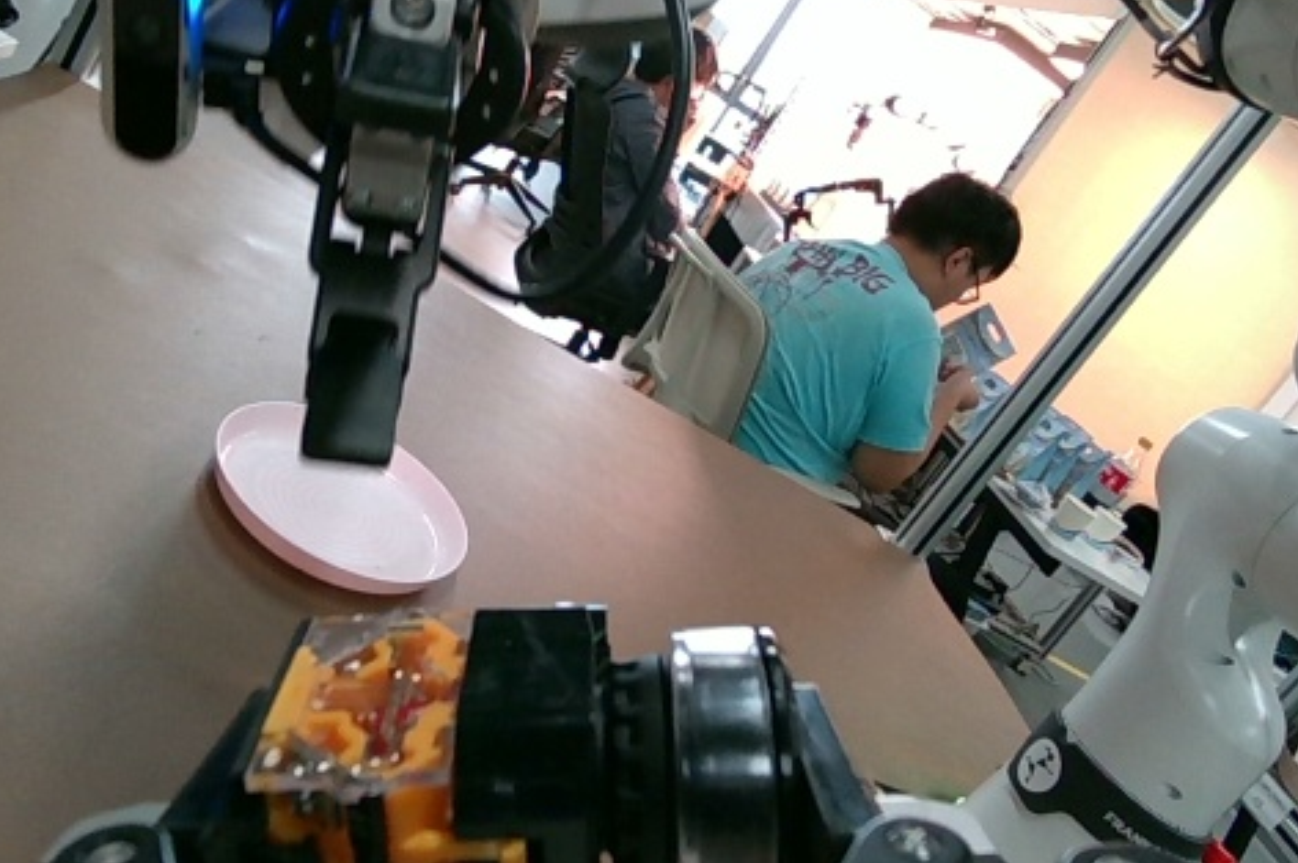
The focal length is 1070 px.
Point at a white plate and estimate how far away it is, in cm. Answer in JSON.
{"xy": [369, 529], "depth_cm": 73.8}
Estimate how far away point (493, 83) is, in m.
0.33
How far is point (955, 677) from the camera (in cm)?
116.1
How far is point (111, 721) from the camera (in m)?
0.48
